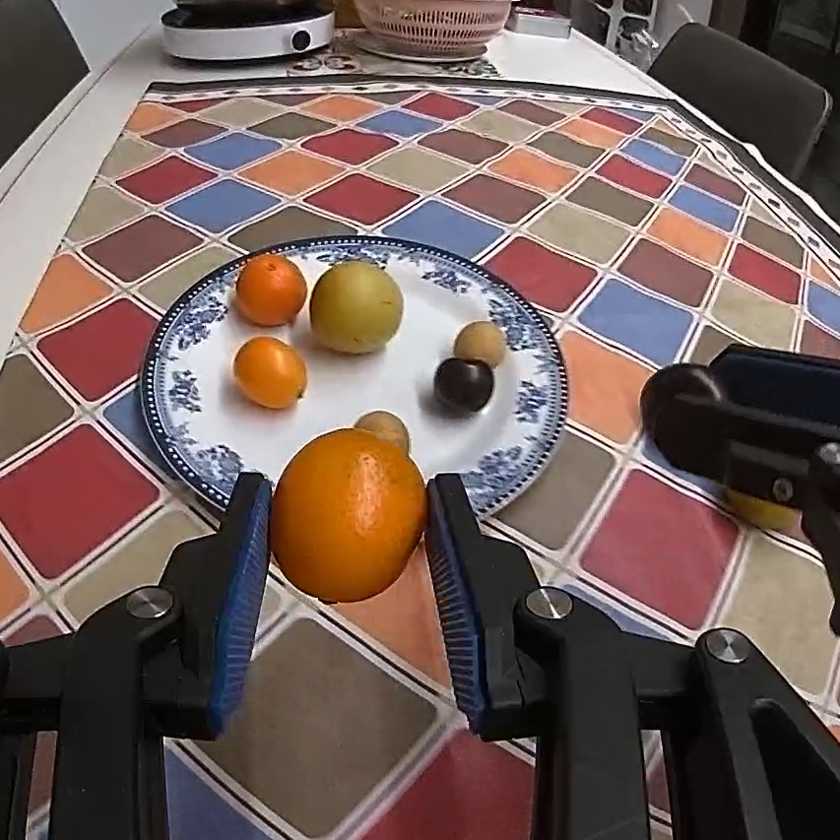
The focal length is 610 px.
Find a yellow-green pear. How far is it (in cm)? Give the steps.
Pixel: (357, 306)
Endpoints: (356, 259), (356, 355)
Size in pixels = 355 - 259 = 96 px
Actual size ~ 4.9 cm
Distance from the camera = focal length * actual size / size in pixels = 610 * 4.9 / 96 = 31.1 cm
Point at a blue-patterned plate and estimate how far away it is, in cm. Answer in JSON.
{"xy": [208, 378], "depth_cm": 30.3}
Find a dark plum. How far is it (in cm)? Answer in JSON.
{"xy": [464, 385], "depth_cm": 28.1}
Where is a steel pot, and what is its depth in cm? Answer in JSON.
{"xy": [247, 4], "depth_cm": 69.9}
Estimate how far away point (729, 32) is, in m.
1.495
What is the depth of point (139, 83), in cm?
70.5
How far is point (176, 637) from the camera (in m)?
0.074
